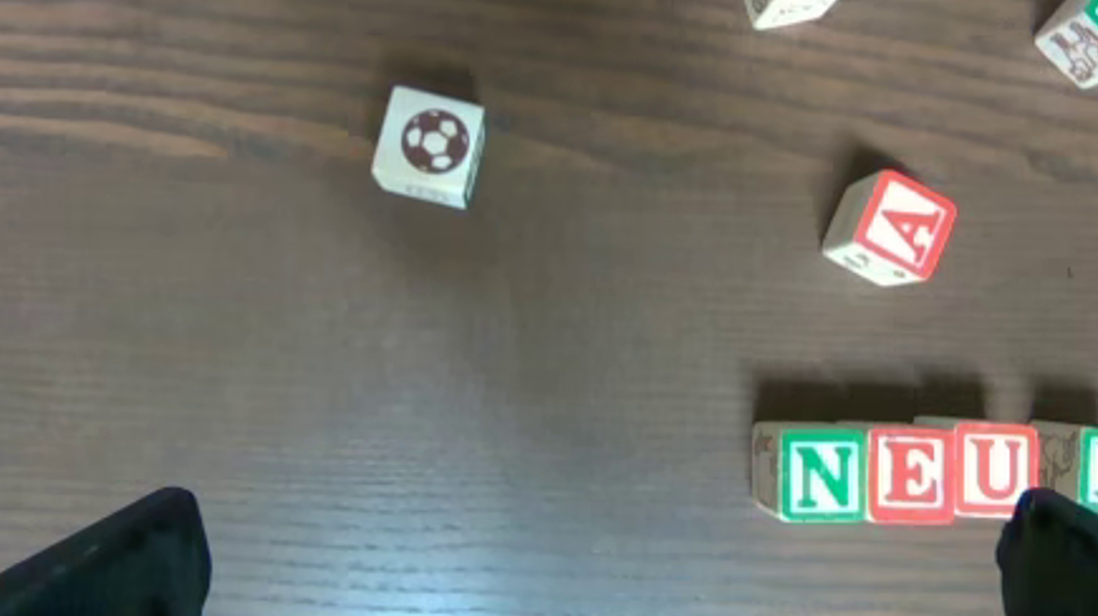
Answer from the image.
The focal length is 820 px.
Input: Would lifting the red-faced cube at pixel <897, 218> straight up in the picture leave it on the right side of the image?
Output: yes
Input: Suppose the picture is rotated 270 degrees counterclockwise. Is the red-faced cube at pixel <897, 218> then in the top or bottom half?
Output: bottom
